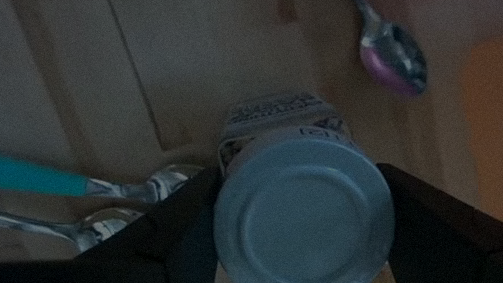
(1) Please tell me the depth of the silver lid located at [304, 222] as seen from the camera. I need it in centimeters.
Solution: ~8.9 cm
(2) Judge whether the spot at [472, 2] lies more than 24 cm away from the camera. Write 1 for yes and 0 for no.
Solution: 0
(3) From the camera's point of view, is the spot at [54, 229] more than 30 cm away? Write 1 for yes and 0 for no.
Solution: 0
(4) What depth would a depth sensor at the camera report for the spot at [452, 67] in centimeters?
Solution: ~19.1 cm
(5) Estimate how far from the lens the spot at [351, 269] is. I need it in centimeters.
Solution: ~9.1 cm
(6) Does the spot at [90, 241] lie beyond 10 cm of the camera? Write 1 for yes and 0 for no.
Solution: 1
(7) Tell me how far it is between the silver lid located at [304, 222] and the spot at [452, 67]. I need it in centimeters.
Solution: ~15.2 cm
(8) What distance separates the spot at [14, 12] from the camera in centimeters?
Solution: ~17.9 cm
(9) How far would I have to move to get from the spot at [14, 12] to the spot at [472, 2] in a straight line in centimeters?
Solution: ~23.0 cm
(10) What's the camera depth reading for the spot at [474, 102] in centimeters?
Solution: ~19.5 cm
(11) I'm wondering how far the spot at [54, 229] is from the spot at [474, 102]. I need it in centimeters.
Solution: ~23.4 cm
